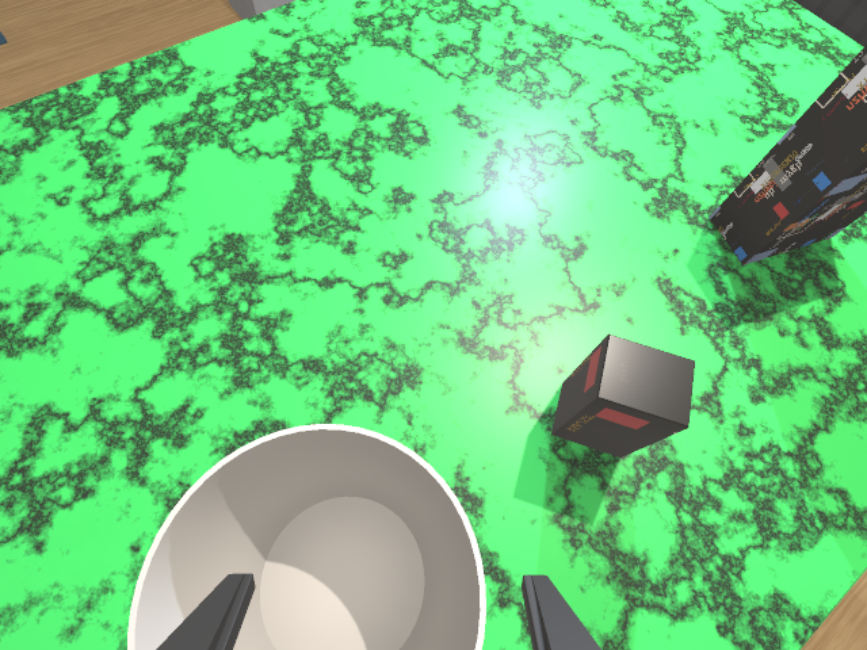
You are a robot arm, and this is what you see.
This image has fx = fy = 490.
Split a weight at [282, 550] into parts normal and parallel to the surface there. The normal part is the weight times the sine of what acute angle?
Approximately 90°.
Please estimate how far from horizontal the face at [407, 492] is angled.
Approximately 78°.
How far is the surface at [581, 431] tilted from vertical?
Approximately 0°.
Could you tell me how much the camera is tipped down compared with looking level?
Approximately 65°.
